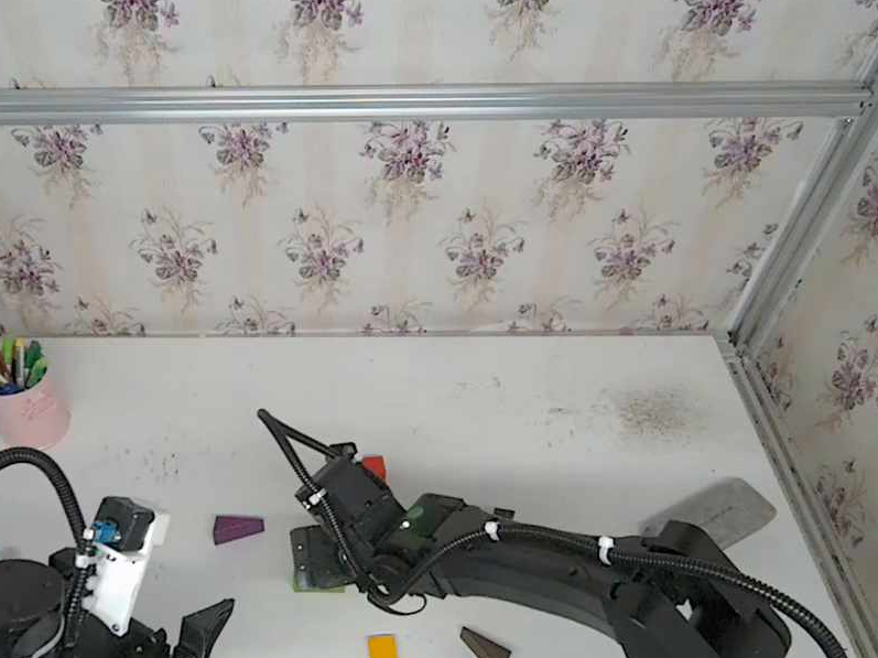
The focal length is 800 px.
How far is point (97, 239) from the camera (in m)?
1.142
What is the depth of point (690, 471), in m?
1.085
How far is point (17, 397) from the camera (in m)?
1.007
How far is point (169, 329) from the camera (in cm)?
123.8
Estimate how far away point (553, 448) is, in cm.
110.2
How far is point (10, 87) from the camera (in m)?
0.961
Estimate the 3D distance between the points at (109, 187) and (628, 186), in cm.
69.8
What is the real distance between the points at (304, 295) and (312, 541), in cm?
49.7
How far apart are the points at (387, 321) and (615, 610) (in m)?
0.795
